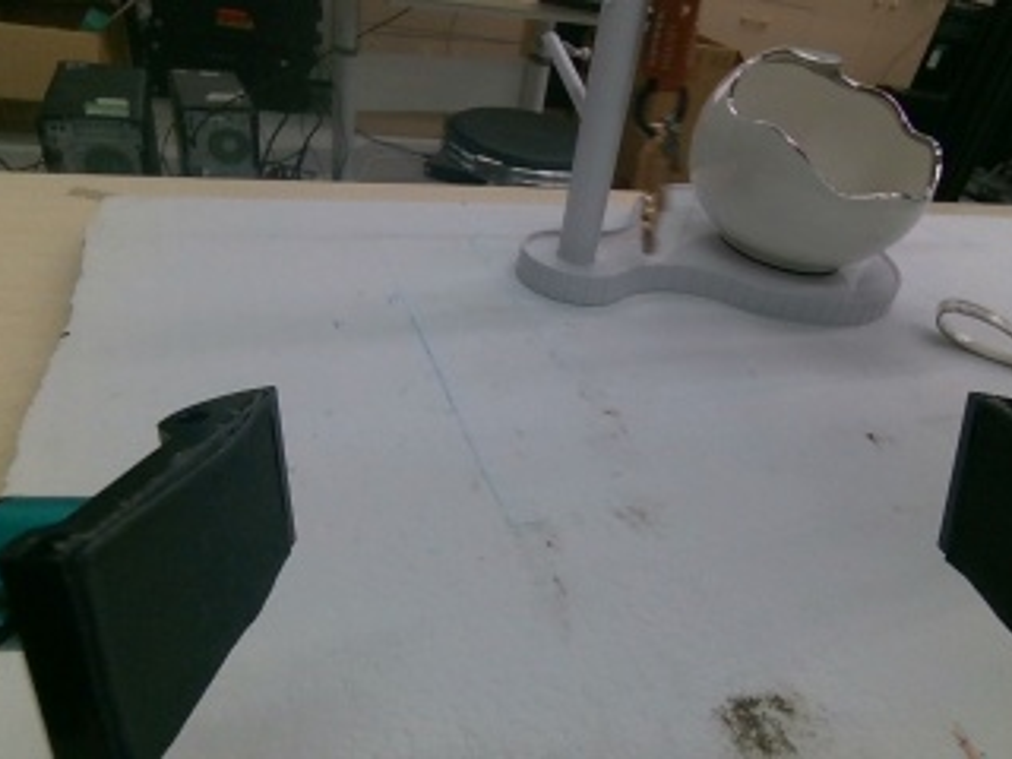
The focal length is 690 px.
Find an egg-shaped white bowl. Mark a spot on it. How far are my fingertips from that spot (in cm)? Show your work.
Where the fingertips would meet: at (605, 424), depth: about 11.4 cm
Egg-shaped white bowl: at (830, 150), depth: about 42.1 cm
Ahead = object depth - fingertip depth = 42.1 - 11.4 = 30.7 cm
Right of the fingertips: about 16.4 cm
Down from the fingertips: about -14.9 cm
Total distance = sqrt(ahead^2 + right^2 + down^2) = sqrt(30.7^2 + 16.4^2 + (-14.9)^2) = 37.9 cm
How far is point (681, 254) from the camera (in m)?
0.382
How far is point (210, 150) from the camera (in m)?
1.477
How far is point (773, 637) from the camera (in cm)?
20.0
